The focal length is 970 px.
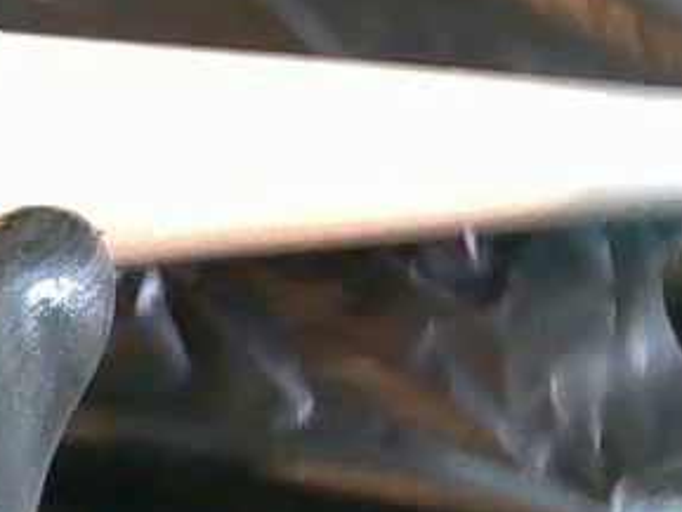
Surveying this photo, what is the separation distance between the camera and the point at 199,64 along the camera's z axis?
0.129 metres

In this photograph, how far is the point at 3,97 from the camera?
0.111m

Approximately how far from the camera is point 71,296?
87 millimetres

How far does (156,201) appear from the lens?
12.7 centimetres

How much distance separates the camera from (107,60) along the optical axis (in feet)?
0.400
